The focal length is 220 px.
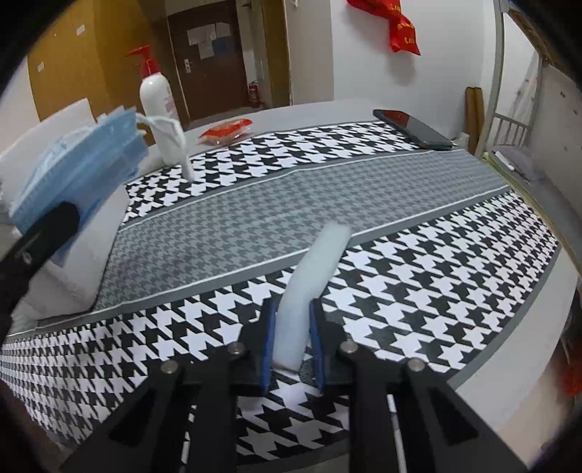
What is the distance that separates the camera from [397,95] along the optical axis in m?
1.107

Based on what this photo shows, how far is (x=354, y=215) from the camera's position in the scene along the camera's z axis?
0.183 m

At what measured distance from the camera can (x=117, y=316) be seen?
13.5 cm

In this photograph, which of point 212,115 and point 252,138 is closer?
point 252,138

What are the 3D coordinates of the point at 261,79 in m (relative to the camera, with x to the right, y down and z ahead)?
(-0.421, -2.374, 2.473)

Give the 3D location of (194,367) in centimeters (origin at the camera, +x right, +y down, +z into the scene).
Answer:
(-3.6, 4.5, 6.9)

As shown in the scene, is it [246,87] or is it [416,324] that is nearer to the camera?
[416,324]

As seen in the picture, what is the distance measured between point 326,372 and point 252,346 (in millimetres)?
31

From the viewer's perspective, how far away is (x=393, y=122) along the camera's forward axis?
1.016 ft

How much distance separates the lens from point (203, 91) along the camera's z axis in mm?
2699

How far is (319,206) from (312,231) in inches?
1.23

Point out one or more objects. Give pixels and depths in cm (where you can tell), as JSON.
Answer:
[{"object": "dark phone", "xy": [415, 129], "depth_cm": 29.0}, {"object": "red snack packet", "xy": [226, 131], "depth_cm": 29.1}, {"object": "masks", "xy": [78, 160]}, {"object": "foam box", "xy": [78, 254]}, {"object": "white foam strip", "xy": [309, 280], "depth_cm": 13.4}]

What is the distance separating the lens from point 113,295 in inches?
5.82

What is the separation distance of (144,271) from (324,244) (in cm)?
15.3

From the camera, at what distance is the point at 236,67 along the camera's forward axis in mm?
2565

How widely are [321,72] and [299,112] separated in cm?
109.6

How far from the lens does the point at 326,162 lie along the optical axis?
243 millimetres

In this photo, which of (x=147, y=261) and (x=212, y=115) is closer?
(x=147, y=261)
